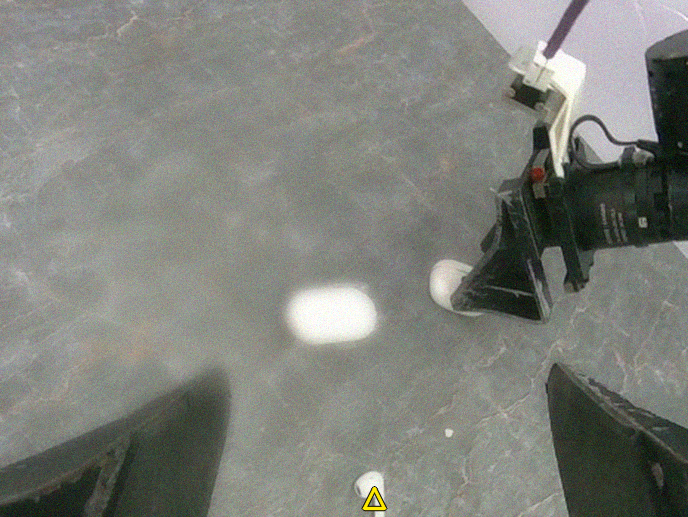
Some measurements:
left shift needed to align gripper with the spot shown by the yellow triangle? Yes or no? yes
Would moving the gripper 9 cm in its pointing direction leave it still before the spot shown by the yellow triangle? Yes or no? no
